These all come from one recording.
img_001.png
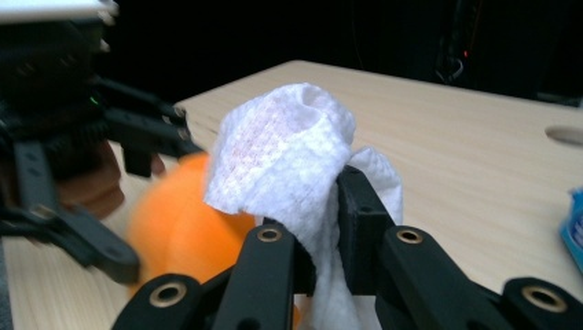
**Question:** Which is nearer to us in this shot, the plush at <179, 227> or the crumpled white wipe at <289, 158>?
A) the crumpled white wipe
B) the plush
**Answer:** A

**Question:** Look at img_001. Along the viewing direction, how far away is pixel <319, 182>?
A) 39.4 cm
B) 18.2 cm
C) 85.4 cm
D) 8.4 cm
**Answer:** D

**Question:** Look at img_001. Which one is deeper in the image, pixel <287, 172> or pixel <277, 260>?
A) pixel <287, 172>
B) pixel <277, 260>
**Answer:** A

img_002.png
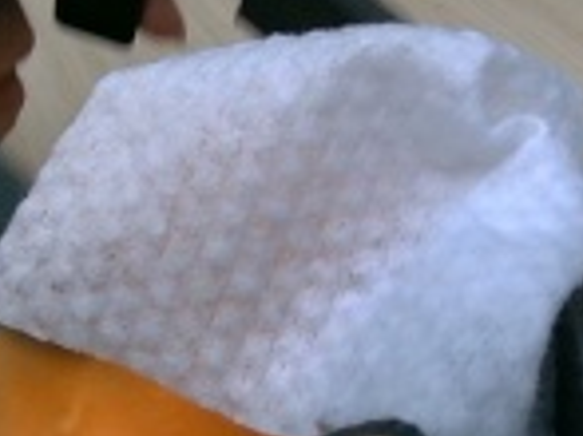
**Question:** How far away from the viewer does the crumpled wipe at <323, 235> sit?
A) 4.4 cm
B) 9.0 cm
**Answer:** B

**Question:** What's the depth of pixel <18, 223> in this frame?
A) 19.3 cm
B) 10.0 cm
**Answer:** B

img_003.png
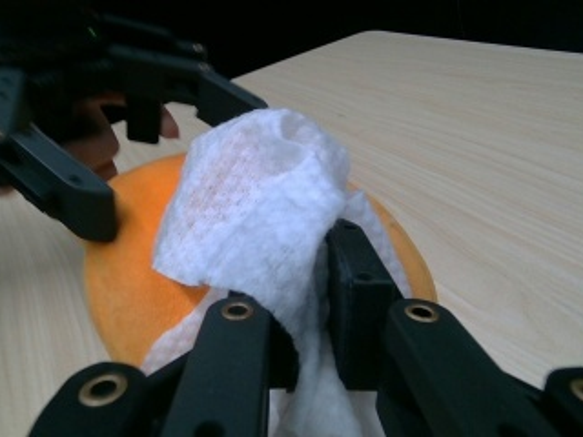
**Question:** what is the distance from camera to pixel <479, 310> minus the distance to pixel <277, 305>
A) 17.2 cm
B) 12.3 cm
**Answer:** B

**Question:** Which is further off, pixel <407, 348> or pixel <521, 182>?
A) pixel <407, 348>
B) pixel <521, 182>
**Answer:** B

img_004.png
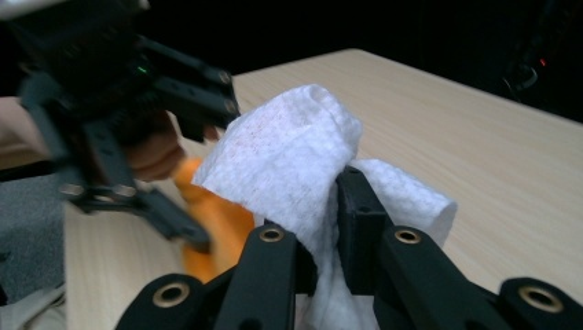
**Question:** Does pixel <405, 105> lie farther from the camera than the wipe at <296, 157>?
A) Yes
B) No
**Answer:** A

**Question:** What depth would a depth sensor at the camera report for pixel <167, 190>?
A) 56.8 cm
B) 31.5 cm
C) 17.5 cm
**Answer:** B

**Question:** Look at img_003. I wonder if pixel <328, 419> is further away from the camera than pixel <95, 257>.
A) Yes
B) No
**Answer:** B

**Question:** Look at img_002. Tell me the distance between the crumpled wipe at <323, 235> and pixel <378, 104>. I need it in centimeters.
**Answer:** 1.5 cm

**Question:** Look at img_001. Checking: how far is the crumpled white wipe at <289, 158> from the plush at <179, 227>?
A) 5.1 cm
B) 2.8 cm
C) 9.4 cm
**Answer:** A

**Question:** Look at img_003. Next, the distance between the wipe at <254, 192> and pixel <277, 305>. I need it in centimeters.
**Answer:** 2.5 cm

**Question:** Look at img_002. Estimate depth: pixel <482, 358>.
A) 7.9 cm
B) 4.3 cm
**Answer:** A

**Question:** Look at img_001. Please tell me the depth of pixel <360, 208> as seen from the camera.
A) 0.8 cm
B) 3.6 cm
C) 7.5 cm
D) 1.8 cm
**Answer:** C

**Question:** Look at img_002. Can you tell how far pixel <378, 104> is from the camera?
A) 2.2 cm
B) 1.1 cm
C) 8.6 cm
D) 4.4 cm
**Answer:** C

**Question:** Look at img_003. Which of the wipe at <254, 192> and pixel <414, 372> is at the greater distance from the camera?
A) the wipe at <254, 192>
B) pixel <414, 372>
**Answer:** A

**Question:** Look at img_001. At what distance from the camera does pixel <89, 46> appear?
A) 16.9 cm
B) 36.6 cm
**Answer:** A

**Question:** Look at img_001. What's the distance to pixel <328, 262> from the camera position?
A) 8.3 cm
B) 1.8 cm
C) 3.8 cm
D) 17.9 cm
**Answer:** A

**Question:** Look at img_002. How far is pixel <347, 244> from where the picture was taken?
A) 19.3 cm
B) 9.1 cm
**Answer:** B

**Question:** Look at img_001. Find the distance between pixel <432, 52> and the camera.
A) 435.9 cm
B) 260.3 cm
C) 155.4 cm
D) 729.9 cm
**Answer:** C

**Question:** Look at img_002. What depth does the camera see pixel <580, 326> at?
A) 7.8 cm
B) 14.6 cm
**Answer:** A

